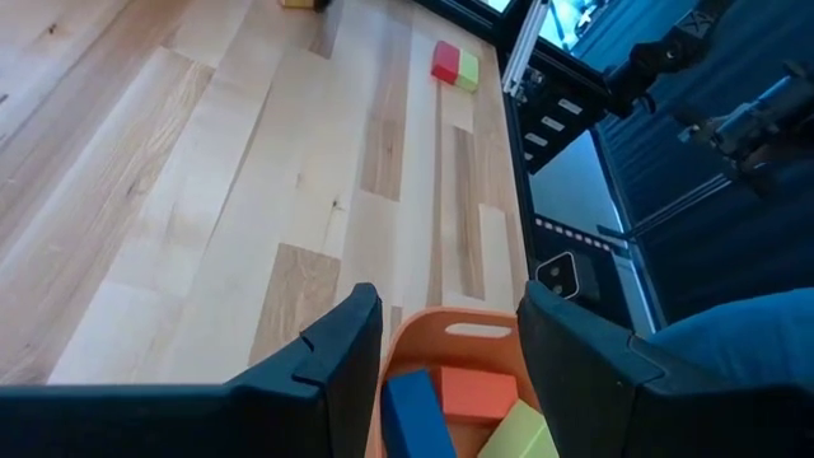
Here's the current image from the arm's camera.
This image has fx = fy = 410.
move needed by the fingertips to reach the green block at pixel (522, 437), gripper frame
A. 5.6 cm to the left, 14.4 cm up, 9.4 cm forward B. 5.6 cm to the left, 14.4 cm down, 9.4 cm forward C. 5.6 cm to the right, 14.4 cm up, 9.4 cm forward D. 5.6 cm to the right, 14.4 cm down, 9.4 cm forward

D

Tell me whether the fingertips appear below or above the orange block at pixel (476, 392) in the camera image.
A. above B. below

A

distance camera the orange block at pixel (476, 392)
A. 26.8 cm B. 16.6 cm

A

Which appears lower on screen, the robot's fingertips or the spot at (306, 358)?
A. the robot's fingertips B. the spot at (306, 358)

B

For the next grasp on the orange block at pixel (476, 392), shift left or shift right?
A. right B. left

A

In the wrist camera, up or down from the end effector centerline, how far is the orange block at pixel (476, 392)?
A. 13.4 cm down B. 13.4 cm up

A

